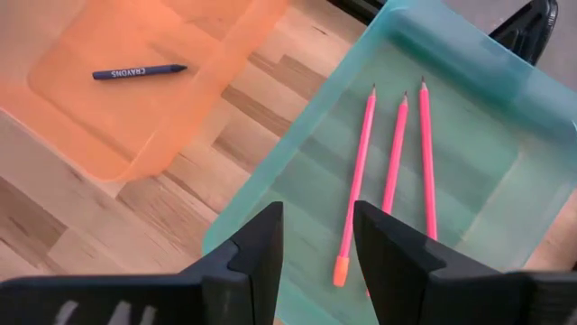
camera-to-point x=551, y=147 distance:
10.6 in.
camera depth of point x=332, y=258:
10.4 in.
point x=251, y=239/point x=225, y=58 farther from lens:
Point x=225, y=58.
lens-to-point x=440, y=155 distance:
10.8 in.
point x=392, y=243 vs point x=45, y=69 farther:
Point x=45, y=69.
measured distance point x=551, y=147 to point x=392, y=243:
11.5 in.
distance from point x=440, y=155 to point x=225, y=58:
8.4 in.
